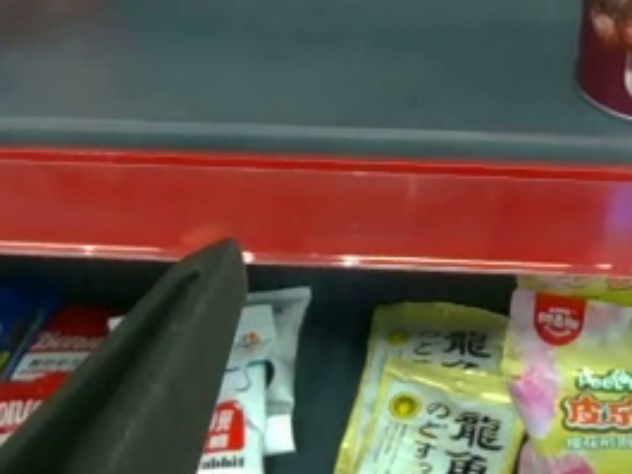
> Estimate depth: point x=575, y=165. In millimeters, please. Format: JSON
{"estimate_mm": 261}
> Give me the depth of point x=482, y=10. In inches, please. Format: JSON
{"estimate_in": 13.7}
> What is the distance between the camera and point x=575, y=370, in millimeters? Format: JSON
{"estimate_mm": 499}
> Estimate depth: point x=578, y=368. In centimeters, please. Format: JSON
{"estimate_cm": 49.8}
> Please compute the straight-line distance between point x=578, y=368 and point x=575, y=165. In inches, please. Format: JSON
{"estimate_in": 10.9}
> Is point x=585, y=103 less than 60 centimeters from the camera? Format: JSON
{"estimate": true}
